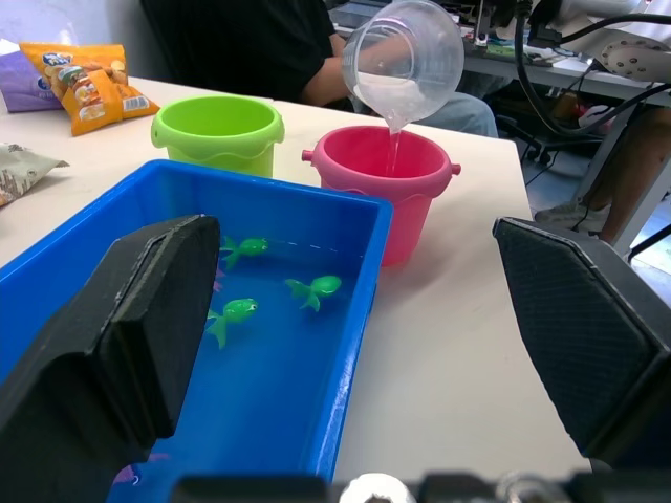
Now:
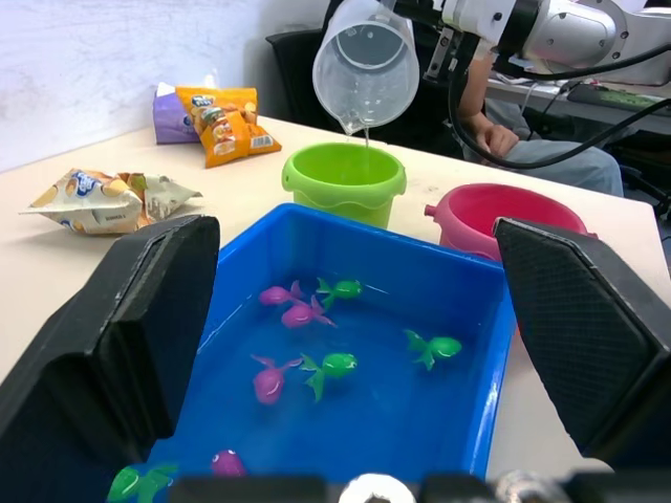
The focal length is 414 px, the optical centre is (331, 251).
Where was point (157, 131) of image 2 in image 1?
[7, 97]
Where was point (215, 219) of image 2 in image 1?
on the gripper
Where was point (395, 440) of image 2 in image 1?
[285, 372]
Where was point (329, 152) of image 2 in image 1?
[201, 105]
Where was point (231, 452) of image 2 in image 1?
hidden
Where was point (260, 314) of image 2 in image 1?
hidden
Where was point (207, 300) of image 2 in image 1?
on the gripper
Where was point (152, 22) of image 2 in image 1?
out of view
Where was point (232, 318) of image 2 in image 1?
hidden
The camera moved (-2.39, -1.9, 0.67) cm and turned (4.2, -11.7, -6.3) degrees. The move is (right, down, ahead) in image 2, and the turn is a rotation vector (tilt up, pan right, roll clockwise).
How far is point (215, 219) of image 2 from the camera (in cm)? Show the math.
Same point in image 1: it moves with the camera, so can't triangulate
Depth ~ 9.5 cm
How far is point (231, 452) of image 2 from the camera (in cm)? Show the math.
Same point in image 1: hidden, so can't triangulate
Depth ~ 21.9 cm
